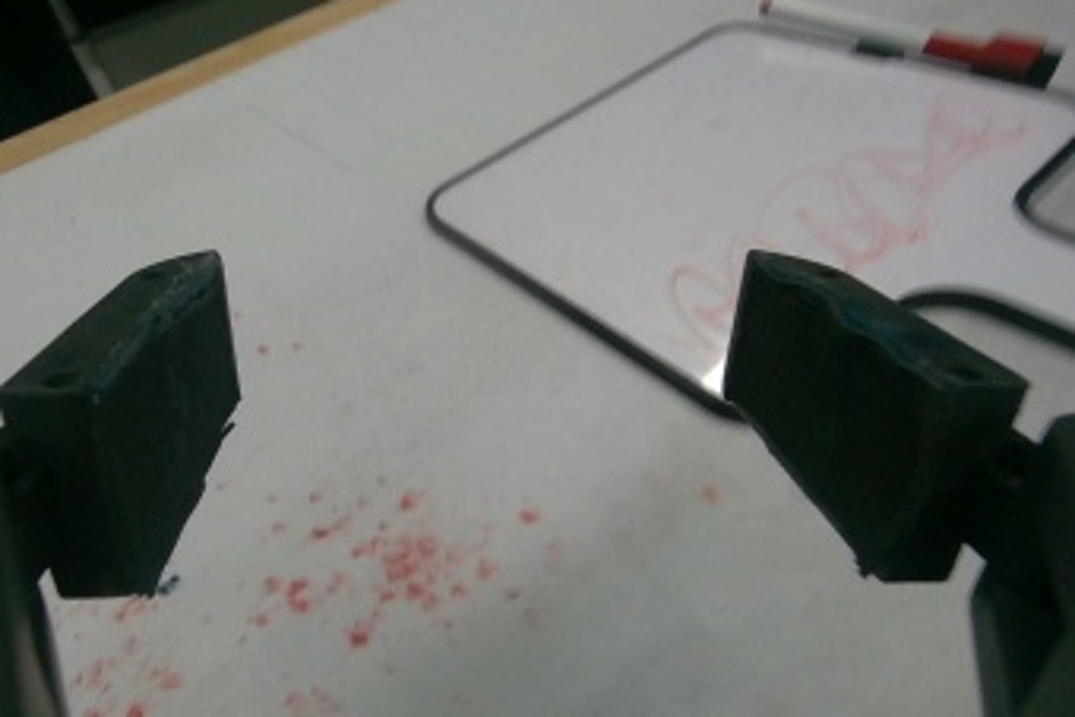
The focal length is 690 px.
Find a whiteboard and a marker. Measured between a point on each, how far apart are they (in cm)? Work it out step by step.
Whiteboard: pixel (798, 146), depth ≈ 26.0 cm
Marker: pixel (1010, 58), depth ≈ 26.7 cm
Difference across the image ≈ 9.5 cm
Depth difference = 26.7 − 26.0 = 0.7 cm
Distance = √(difference across the image² + depth difference²) = √(9.5² + 0.7²) = 9.5 cm
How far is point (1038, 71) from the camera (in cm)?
26.5
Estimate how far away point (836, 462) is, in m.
0.086
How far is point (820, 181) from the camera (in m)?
0.243
